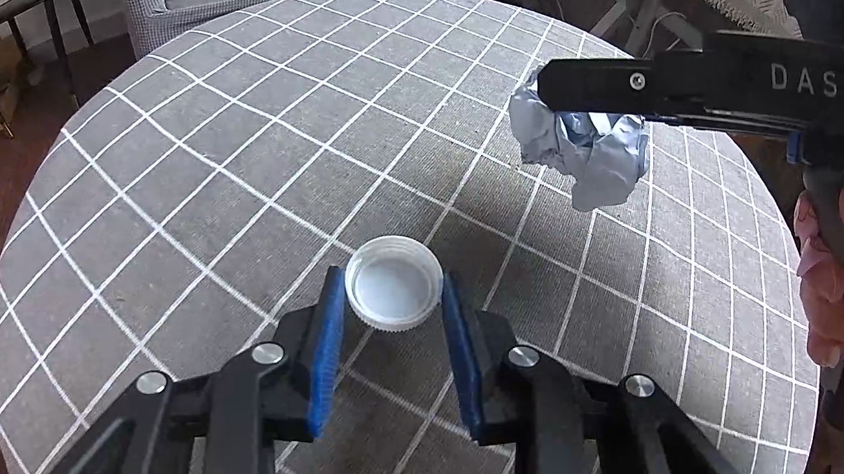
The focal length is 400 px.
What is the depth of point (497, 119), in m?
0.214
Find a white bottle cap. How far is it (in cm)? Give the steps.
Position in the image: (395, 290)
Edges: (394, 235), (394, 332)
Apparent span = 332 − 235 = 97 px
Physical span ≈ 3.1 cm
Distance = focal length × physical span ÷ apparent span = 400 × 3.1 ÷ 97 = 12.8 cm
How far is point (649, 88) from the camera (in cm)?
10.2
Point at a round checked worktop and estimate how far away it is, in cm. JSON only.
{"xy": [241, 139], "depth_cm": 18.4}
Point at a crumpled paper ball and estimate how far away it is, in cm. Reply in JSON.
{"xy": [584, 154], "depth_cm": 13.4}
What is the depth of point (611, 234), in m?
0.168
